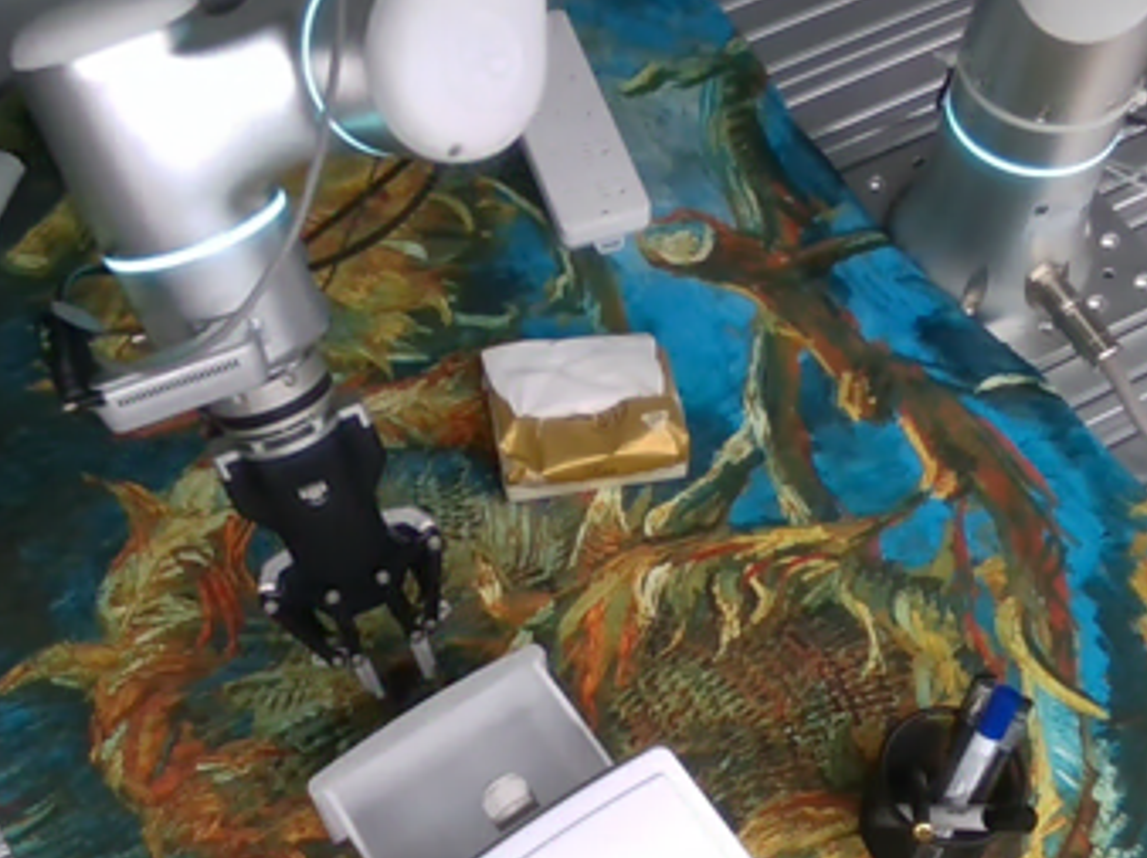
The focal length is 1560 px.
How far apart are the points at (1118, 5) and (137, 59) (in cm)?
57.1
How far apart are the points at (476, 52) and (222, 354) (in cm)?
21.3
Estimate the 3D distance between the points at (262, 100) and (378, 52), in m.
0.086
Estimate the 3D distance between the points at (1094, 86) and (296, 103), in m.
0.520
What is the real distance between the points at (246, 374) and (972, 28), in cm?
54.0
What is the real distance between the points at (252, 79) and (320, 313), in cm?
13.4
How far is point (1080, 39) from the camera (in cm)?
97.0
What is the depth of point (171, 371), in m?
0.845
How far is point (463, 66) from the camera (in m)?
0.738
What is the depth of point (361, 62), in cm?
73.8
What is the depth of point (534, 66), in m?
0.765
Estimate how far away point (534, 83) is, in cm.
76.8
